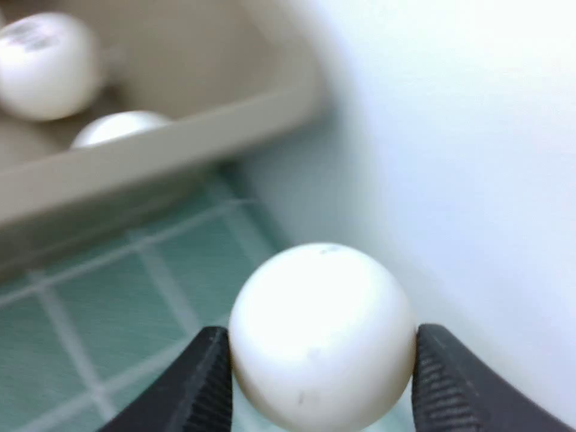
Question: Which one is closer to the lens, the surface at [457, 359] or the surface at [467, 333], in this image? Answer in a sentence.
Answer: Between the surface at [457, 359] and the surface at [467, 333], the one that comes first in depth is the surface at [457, 359].

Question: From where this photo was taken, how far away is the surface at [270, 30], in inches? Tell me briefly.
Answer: The surface at [270, 30] is at a depth of 8.3in.

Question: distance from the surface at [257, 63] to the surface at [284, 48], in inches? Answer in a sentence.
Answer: From the surface at [257, 63] to the surface at [284, 48] it is 0.5in.

